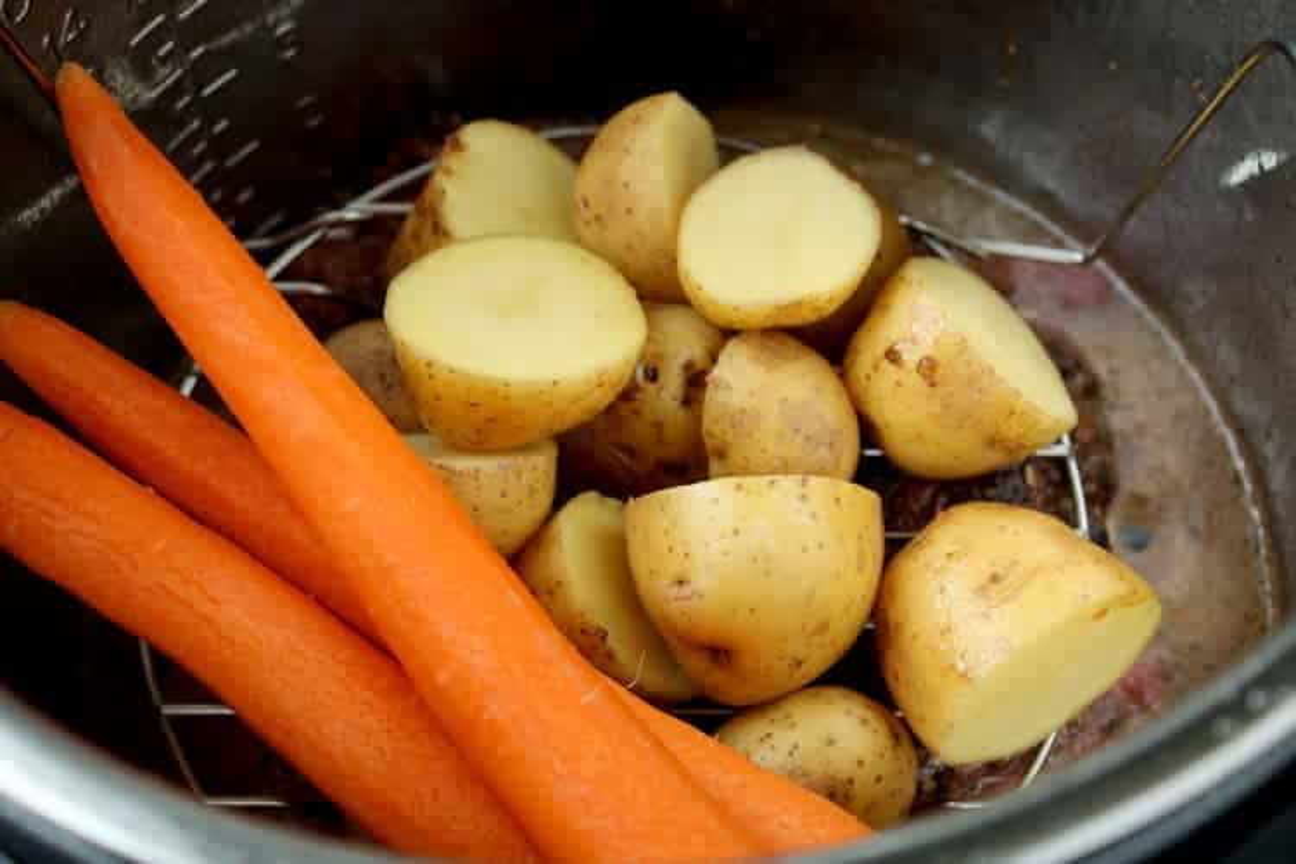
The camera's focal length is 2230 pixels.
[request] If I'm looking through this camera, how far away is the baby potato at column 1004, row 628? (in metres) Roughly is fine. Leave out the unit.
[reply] 0.39
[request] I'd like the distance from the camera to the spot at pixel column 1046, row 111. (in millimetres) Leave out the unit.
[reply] 515
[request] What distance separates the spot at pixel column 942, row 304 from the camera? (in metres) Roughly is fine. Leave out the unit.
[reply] 0.42
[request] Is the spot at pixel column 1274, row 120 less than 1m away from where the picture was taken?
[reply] yes
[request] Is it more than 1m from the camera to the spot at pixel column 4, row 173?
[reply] no
